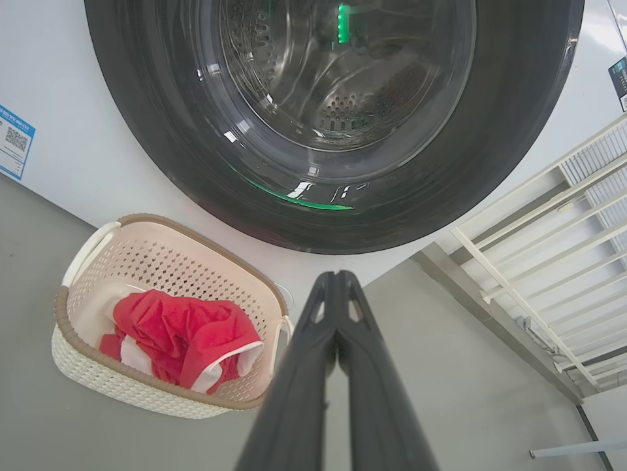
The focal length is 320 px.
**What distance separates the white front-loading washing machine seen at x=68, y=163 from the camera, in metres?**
0.447 m

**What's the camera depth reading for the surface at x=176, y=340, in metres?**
0.423 m

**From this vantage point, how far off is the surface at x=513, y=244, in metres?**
1.498 m

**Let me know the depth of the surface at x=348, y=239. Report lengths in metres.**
0.447 m

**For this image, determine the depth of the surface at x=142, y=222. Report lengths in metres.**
0.457 m

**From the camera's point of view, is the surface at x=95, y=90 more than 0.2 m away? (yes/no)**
Yes

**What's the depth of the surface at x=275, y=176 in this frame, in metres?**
0.451 m

